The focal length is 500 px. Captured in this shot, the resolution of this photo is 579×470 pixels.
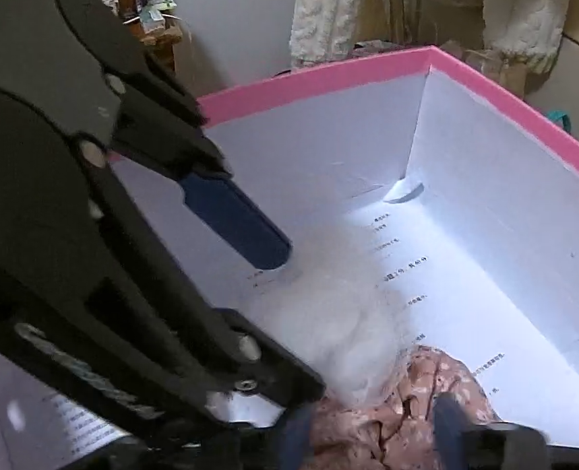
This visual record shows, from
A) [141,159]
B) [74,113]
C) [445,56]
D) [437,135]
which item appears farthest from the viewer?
[437,135]

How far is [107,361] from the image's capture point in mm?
85

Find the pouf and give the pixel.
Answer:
(338, 325)

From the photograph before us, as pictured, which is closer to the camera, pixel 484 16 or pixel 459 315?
pixel 459 315

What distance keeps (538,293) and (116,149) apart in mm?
213

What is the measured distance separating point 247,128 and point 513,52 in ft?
3.056

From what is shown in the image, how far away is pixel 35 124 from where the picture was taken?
93 millimetres

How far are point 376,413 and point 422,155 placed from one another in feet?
0.560

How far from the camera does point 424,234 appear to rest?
0.300 metres

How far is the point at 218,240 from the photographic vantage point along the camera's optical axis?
0.261 metres

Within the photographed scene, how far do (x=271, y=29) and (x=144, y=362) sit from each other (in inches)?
57.31

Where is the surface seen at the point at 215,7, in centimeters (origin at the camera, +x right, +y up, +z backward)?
(-22.1, 62.8, -128.3)

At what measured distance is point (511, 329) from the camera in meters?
0.250

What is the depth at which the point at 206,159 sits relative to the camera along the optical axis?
17.7 centimetres

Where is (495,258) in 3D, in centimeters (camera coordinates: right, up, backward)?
(11.4, -1.2, -26.3)

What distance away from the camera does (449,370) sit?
190 millimetres

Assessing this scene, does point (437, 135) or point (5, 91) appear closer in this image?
point (5, 91)

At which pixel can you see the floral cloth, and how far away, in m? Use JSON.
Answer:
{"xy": [371, 466], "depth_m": 0.164}

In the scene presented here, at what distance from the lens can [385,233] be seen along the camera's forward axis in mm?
301
